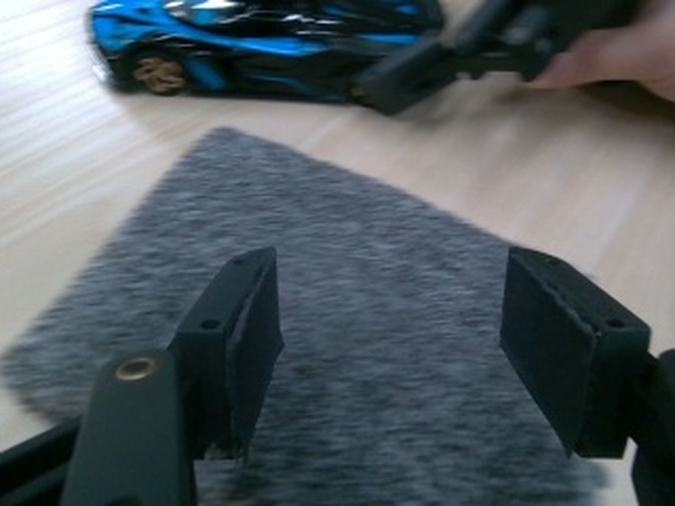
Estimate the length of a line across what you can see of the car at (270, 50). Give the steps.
Real size ≈ 12.2 cm
Edge pixels: (93, 50), (395, 50)
Size in pixels = 395 − 93 = 302 px
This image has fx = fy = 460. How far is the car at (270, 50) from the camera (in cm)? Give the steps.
Distance = focal length × real size / size in pixels = 460 × 12.2 / 302 = 18.6 cm
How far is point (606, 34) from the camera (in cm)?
18.8
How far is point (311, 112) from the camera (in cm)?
20.0
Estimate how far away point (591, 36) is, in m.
0.19
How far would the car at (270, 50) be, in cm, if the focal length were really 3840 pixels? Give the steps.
Distance = focal length × real size / size in pixels = 3840 × 12.2 / 302 = 155.1 cm
